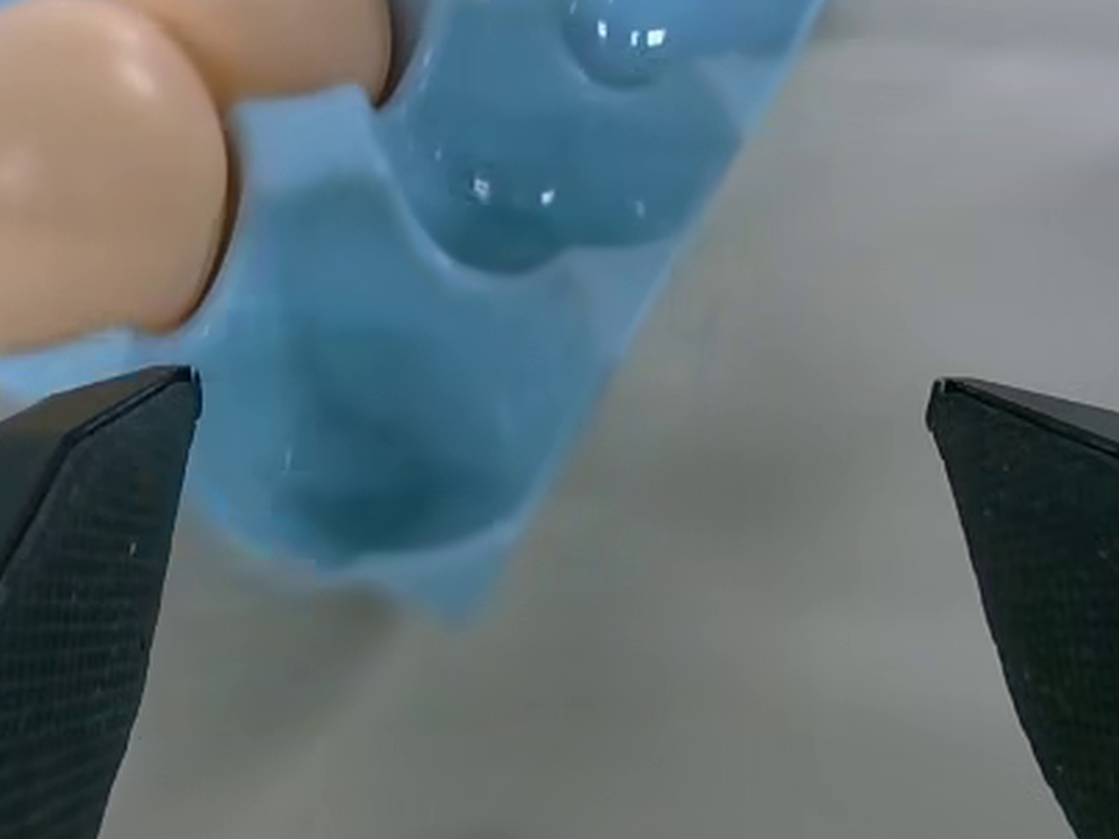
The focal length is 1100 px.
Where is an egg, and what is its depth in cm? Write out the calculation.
Location: (54, 164)
Edges: (16, 6), (74, 336)
Span in pixels = √((74 − 16)² + (336 − 6)²) = 335 px
Real span ≈ 4.0 cm
Depth = focal length × real span ÷ span in pixels = 1100 × 4.0 ÷ 335 = 13.1 cm
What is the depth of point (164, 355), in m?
0.13
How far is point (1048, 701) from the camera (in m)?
0.08
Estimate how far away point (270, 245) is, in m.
0.13
